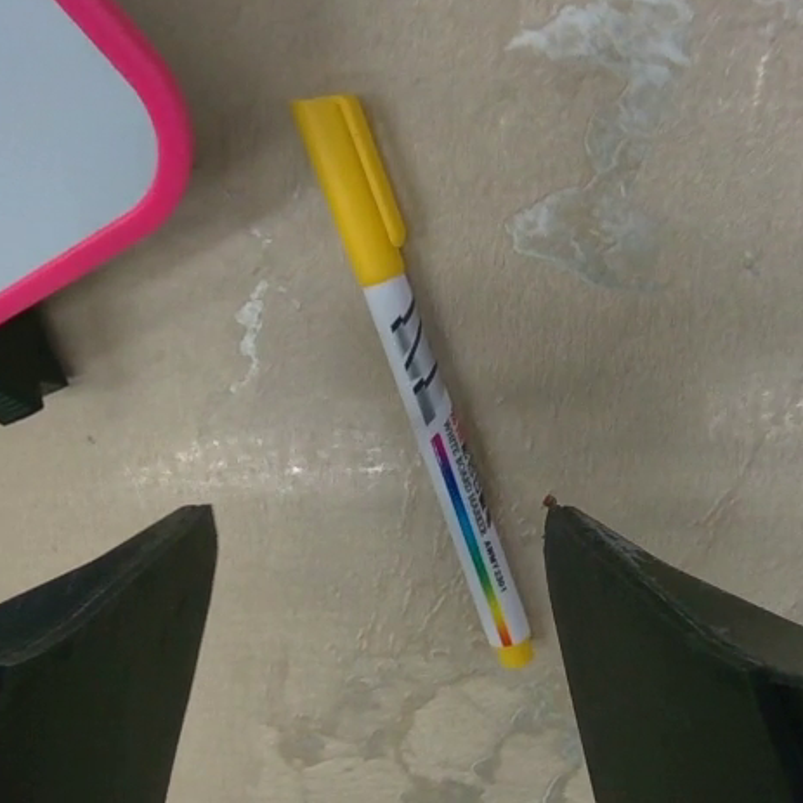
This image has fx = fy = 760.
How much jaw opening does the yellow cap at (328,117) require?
Around 13 millimetres.
